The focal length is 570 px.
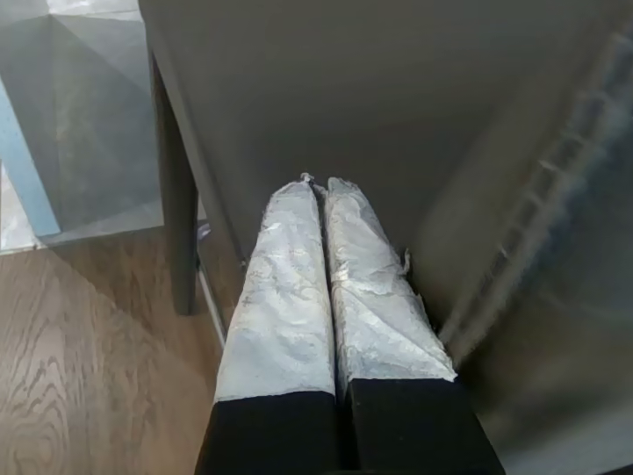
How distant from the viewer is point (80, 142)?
3.389 feet

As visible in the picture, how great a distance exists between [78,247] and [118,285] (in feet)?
0.33

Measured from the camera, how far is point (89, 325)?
0.84 meters

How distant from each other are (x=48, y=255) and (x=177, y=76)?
65.8 cm

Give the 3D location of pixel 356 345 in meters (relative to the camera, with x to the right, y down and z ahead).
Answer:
(0.006, 0.017, 0.089)

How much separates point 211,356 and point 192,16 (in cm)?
58.0

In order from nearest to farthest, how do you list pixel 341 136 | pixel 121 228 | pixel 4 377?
pixel 341 136 < pixel 4 377 < pixel 121 228

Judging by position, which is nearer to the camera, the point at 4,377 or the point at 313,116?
the point at 313,116

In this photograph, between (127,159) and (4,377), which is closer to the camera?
(4,377)

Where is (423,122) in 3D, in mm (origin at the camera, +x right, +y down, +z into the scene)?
(64, -71, 357)

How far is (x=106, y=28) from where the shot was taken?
1.21 metres

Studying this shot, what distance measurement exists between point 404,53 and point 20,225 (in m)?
0.77

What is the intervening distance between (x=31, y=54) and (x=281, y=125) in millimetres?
752

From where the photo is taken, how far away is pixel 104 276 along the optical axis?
89.0cm

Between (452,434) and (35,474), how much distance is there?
0.81 m

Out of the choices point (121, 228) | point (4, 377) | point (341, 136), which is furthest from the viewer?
point (121, 228)

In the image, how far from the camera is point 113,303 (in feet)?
2.85

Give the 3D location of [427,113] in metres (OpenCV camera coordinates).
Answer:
(0.067, -0.077, 0.360)

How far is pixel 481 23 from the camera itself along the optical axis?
0.42 meters

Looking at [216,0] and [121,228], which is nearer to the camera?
[216,0]

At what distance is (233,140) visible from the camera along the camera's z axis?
0.33m

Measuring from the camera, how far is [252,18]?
38.8 cm

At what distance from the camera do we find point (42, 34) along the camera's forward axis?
106.8 centimetres
